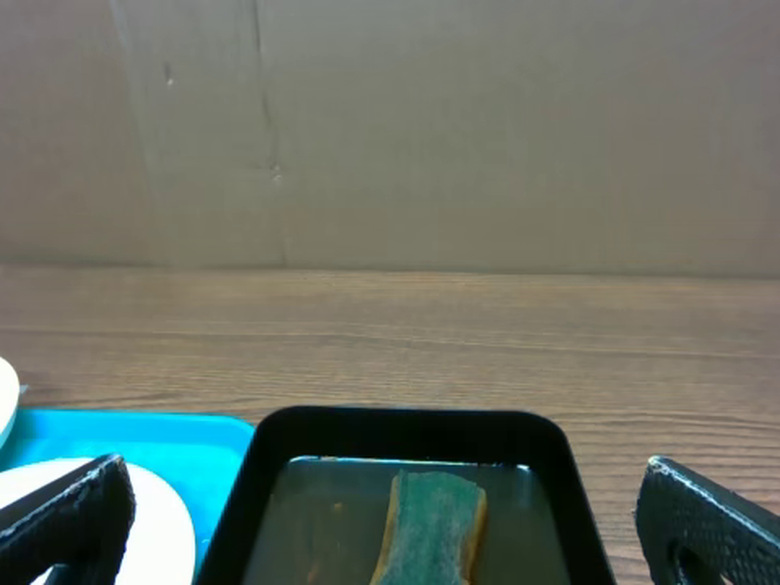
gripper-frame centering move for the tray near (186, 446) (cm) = left: 13.9 / down: 18.2
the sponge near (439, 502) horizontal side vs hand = right
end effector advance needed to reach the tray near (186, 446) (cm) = 21.8
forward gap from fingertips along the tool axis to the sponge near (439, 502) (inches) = 5.5
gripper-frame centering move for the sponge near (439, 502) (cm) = right: 3.0 / down: 15.2
